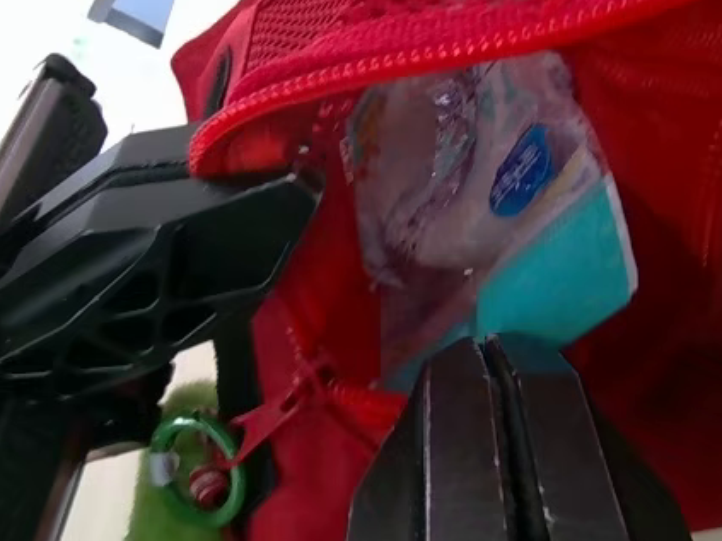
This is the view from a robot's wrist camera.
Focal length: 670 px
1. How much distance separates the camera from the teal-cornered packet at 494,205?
I'd estimate 0.113 meters.
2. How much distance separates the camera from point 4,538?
I'd estimate 0.114 meters.
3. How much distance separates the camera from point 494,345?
I'd estimate 0.094 meters.
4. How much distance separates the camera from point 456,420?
I'd estimate 0.067 meters.
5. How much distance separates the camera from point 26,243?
I'd estimate 0.119 meters.
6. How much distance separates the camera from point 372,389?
I'd estimate 0.122 meters.
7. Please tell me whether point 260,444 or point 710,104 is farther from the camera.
Point 260,444 is the farther one.
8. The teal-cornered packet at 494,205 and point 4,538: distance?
0.102 meters or so.
